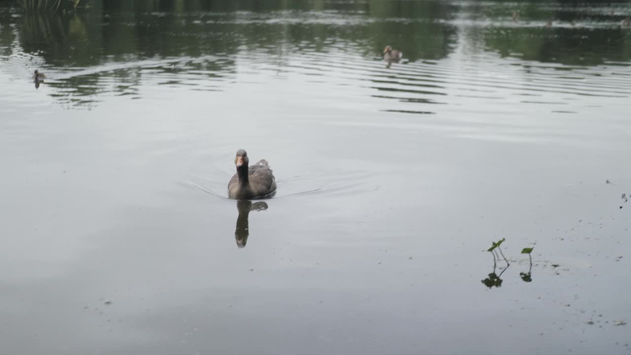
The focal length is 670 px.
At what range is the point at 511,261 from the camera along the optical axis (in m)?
11.1

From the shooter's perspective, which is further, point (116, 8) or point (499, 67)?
point (116, 8)

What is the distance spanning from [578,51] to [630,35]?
12.3m

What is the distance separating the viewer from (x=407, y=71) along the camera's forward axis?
35.3 m

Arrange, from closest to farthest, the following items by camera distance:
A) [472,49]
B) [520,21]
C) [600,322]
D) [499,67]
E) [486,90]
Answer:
[600,322], [486,90], [499,67], [472,49], [520,21]

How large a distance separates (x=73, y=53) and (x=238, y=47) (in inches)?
403

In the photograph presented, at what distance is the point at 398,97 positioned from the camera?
27.0 meters

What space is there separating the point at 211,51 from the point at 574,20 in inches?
1674

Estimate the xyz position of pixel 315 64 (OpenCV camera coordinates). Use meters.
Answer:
(-0.01, -6.13, 36.56)

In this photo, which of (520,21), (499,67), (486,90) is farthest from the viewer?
(520,21)

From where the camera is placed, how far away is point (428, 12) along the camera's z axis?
78.7 metres

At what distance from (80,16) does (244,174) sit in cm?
5258

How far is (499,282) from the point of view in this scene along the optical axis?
1032cm

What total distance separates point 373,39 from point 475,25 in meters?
16.0

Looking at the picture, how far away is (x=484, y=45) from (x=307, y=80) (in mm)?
19863

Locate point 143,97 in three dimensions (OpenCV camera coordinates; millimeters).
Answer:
(-6628, -3082, 25828)

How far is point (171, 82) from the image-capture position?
97.9 feet

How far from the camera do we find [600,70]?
34812 millimetres

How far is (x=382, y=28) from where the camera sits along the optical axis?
60.0 meters

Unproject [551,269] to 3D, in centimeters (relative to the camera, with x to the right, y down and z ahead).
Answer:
(378, 147, 1075)

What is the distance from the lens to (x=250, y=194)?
1408 cm

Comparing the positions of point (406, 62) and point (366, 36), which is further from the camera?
point (366, 36)

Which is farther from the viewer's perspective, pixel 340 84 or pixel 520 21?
pixel 520 21
